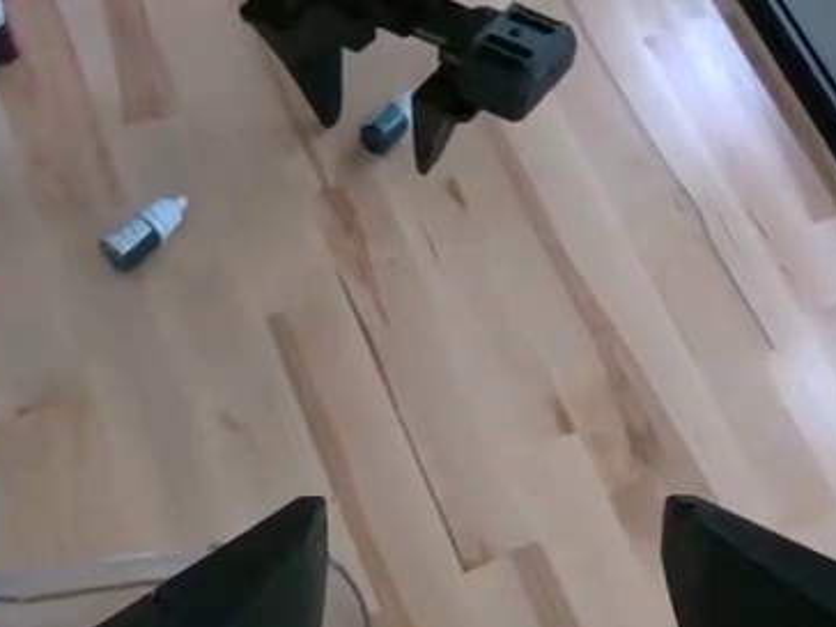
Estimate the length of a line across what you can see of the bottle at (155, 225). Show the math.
Real size ≈ 5.0 cm
Edges: (109, 260), (188, 201)
Size in the image = √((188 - 109)² + (260 - 201)²) = 99 px
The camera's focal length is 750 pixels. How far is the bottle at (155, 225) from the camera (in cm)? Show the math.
Distance from the camera = focal length · real size / size in the image = 750 · 5.0 / 99 = 37.9 cm
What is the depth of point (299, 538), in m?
0.09
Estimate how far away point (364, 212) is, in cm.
41.2
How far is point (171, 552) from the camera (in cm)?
33.2
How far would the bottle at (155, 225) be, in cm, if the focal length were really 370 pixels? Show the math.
Distance from the camera = focal length · real size / size in the image = 370 · 5.0 / 99 = 18.7 cm
